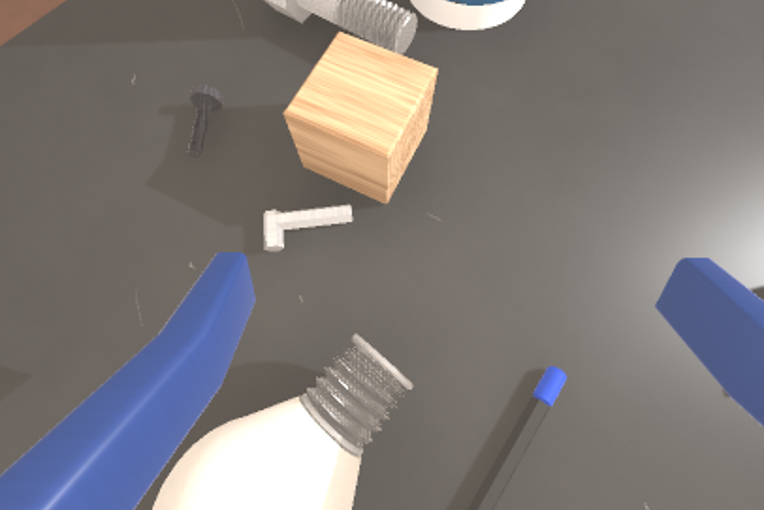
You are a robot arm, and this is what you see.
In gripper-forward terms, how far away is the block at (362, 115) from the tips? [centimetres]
6.4 centimetres along the approach axis.
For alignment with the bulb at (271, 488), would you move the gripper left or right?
left
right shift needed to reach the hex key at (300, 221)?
no
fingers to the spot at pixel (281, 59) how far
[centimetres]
16.1 centimetres away.
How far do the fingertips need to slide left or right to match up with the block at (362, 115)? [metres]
Roughly 0.026 metres to the left for the block at (362, 115).
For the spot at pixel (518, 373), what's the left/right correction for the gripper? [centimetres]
3.5 centimetres to the right to line up with the spot at pixel (518, 373).
